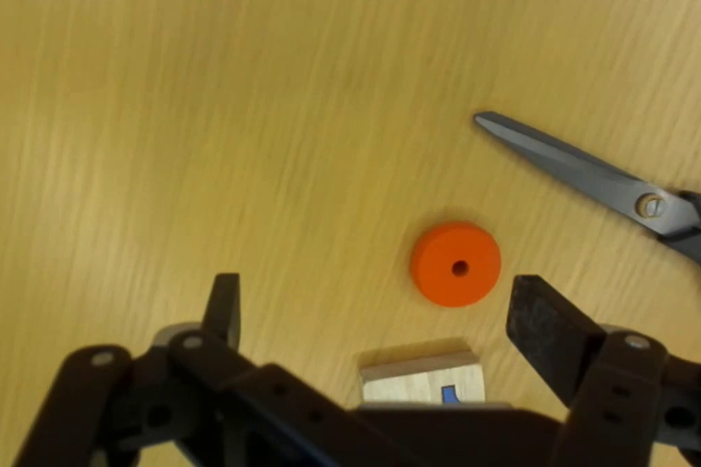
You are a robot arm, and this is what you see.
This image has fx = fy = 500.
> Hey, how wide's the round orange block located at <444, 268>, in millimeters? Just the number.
37
